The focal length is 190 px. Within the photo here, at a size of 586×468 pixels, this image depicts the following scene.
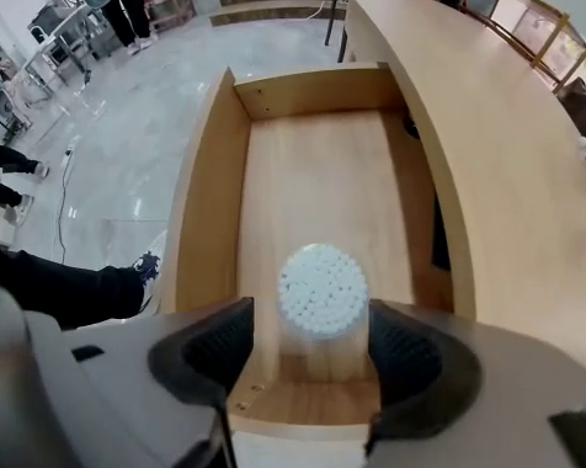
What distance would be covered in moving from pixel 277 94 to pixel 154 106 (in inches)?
36.77

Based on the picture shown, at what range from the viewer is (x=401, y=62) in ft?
0.31

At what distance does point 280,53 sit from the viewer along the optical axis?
75.6 centimetres

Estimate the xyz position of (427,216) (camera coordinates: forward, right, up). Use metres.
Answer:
(0.172, 0.146, 0.016)

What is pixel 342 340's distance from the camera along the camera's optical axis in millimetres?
158

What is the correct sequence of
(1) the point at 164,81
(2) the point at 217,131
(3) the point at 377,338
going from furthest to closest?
(1) the point at 164,81 > (2) the point at 217,131 > (3) the point at 377,338

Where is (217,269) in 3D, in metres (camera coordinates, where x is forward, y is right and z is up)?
(0.167, -0.069, -0.033)

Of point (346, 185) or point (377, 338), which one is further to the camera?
point (346, 185)

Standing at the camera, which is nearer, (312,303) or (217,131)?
(312,303)

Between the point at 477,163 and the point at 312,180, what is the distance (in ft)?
0.51

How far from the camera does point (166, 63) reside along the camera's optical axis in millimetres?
837

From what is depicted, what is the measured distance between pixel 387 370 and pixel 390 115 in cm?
27.9

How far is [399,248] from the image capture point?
17.1 centimetres

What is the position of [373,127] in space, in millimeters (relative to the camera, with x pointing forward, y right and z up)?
(206, 105, 138)

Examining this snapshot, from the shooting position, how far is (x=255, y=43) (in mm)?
806

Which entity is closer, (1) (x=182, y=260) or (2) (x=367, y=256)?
(1) (x=182, y=260)

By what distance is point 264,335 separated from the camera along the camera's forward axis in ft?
0.56

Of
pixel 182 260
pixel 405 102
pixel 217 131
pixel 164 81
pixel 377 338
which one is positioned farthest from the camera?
pixel 164 81

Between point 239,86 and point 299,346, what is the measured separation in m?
0.29

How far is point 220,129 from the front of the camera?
0.17 m

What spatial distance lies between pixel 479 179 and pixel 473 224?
2.8 cm

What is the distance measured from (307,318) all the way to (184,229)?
0.358 feet

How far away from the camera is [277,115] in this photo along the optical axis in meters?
0.23
